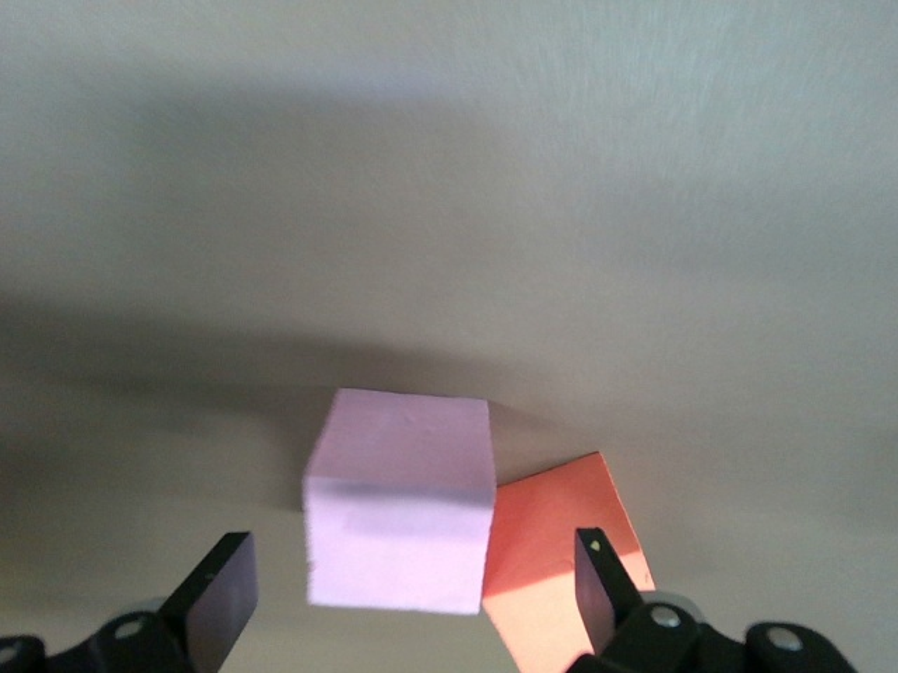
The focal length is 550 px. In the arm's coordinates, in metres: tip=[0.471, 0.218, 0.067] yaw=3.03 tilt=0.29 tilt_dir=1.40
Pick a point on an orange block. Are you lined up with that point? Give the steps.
Orange block: pixel (540, 508)
Going straight down, the gripper lands at: (419, 502)
Offset right in the picture ~ 0.047 m
Offset up in the picture ~ -0.033 m
Picture right, in the arm's axes = (cos(yaw), sin(yaw)) = (cos(3.03), sin(3.03)) = (-0.994, 0.111)
Picture up, in the arm's axes = (-sin(yaw), cos(yaw)) = (-0.111, -0.994)
Move = offset right * picture right + offset up * picture up = 0.047 * (-0.994, 0.111) + (-0.033) * (-0.111, -0.994) = (-0.043, 0.038) m
Goal = tip + move = (0.471, 0.218) + (-0.043, 0.038) = (0.428, 0.256) m
Length of the move = sqrt((-0.043)**2 + 0.038**2) = 0.057 m
Lined up (within 0.02 m)? 0.057 >= 0.02, so no
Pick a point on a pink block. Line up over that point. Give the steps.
Pink block: pixel (400, 473)
Going straight down, the gripper lands at: (419, 502)
Offset right in the picture ~ -0.007 m
Offset up in the picture ~ 0.007 m
Picture right, in the arm's axes = (cos(yaw), sin(yaw)) = (cos(3.03), sin(3.03)) = (-0.994, 0.111)
Picture up, in the arm's axes = (-sin(yaw), cos(yaw)) = (-0.111, -0.994)
Move = offset right * picture right + offset up * picture up = -0.007 * (-0.994, 0.111) + 0.007 * (-0.111, -0.994) = (0.006, -0.008) m
Goal = tip + move = (0.471, 0.218) + (0.006, -0.008) = (0.477, 0.210) m
Length of the move = sqrt(0.006**2 + (-0.008)**2) = 0.010 m
Lined up already (within 0.02 m)? 0.010 < 0.02, so yes
